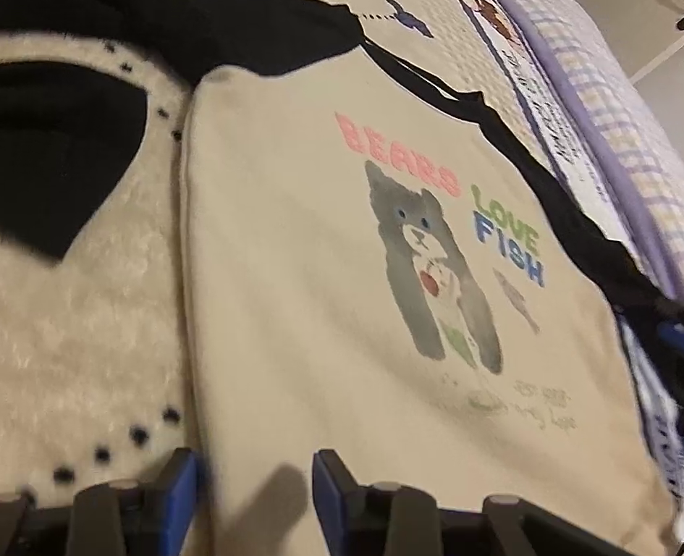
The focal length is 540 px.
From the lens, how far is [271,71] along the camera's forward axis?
27.4cm

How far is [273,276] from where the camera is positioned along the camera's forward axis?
0.671 feet

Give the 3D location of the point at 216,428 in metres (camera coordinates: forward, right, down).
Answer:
(0.157, -0.038, 0.046)

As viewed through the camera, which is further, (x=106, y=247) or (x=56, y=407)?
(x=106, y=247)

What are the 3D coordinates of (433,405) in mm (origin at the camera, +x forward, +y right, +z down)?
(232, 41, 55)

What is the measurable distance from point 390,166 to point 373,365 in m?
0.137

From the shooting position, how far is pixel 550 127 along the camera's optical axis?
674 mm

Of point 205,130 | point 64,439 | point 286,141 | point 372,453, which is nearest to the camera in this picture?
point 64,439

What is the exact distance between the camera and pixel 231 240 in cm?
19.9

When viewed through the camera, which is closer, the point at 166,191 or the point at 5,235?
the point at 5,235

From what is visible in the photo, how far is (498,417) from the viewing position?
0.846ft

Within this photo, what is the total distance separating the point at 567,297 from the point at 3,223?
0.369 meters

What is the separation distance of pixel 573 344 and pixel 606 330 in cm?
6.6

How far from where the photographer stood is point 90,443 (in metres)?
0.134

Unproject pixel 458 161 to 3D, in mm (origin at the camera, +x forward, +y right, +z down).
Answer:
(379, 85, -84)

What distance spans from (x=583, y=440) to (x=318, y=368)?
8.33 inches

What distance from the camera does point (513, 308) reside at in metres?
0.328

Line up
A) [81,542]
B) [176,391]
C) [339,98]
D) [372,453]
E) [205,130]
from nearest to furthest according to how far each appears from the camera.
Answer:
[81,542] → [176,391] → [372,453] → [205,130] → [339,98]

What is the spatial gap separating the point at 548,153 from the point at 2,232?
58.3cm

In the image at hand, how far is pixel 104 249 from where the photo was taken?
0.169 meters

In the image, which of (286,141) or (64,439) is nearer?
(64,439)

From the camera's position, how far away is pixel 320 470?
0.135m

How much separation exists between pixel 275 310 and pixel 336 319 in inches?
1.20
